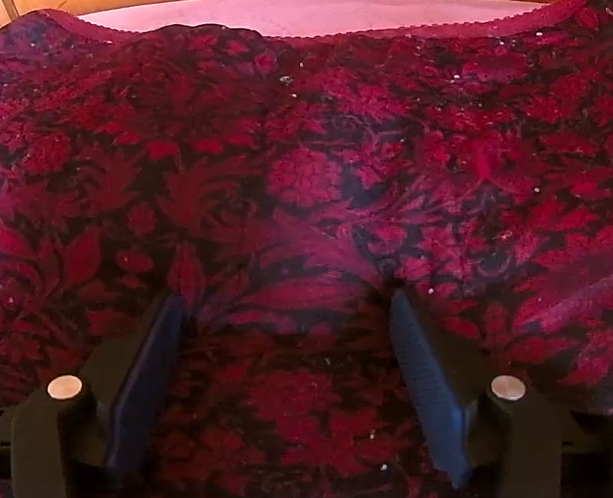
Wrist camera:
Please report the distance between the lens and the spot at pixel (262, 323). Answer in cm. 12.8 cm
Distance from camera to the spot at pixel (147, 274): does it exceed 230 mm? no
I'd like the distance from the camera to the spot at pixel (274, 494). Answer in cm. 9.1 cm
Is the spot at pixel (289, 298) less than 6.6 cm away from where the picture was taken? no
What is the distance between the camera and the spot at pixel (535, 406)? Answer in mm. 72 mm
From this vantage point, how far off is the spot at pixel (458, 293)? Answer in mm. 122 mm
